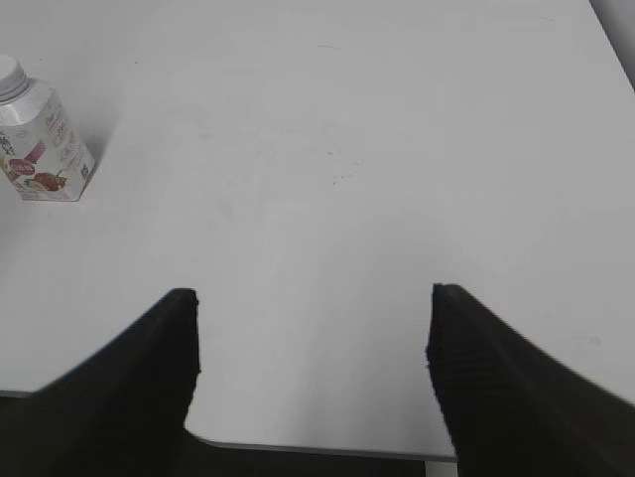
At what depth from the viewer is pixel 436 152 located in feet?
1.538

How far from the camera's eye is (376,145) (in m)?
0.476

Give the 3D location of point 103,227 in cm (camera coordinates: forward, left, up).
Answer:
(42.5, 18.7, -0.6)

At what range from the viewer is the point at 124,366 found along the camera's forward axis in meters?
0.083

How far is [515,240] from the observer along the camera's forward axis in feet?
1.336

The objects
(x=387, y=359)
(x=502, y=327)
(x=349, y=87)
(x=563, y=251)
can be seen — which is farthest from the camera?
(x=349, y=87)

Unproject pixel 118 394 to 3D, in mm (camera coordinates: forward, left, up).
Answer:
(76, 31, -27)

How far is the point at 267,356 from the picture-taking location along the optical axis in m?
0.352

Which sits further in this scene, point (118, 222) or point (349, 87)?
point (349, 87)

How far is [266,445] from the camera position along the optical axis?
12.53 inches

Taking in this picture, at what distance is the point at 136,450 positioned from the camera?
0.083 meters

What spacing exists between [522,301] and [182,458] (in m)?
0.268

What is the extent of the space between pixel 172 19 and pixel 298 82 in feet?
0.668

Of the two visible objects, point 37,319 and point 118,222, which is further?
point 118,222

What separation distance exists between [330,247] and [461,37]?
331 mm

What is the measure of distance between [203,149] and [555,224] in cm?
32.7

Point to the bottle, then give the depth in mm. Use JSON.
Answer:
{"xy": [41, 148], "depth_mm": 397}

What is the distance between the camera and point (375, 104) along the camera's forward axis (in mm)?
511
